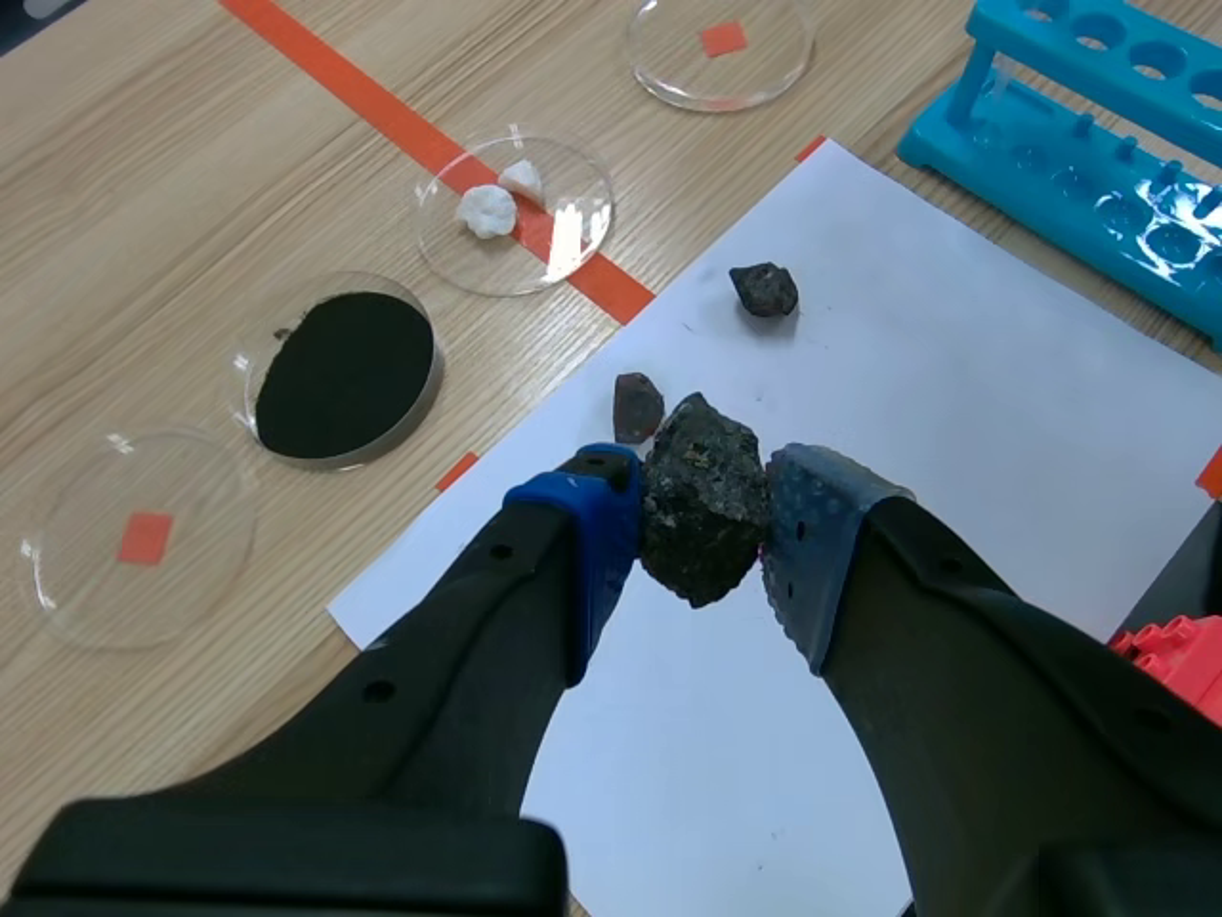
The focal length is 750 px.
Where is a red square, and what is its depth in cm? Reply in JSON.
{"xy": [146, 535], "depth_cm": 29.9}
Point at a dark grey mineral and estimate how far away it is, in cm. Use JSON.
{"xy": [707, 486], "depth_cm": 13.2}
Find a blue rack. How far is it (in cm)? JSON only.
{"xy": [1121, 209], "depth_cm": 30.3}
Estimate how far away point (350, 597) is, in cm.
28.2
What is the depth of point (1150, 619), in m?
0.256
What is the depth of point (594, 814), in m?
0.247
